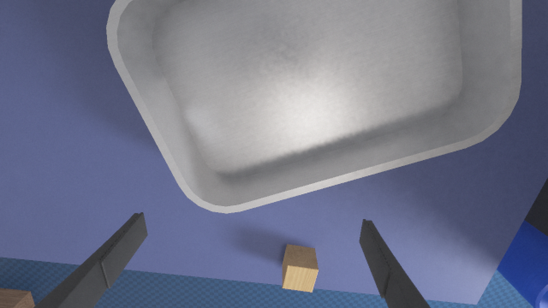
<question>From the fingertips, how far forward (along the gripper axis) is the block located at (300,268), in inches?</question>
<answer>~5.4 in</answer>
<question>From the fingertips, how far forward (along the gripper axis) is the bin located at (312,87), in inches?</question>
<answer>~6.9 in</answer>
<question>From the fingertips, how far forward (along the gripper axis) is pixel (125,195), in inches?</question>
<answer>~6.9 in</answer>
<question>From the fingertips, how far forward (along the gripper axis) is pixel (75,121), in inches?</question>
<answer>~6.9 in</answer>
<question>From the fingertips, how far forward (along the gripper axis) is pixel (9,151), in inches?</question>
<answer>~6.9 in</answer>
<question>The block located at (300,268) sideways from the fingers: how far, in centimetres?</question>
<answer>3.8 cm right</answer>
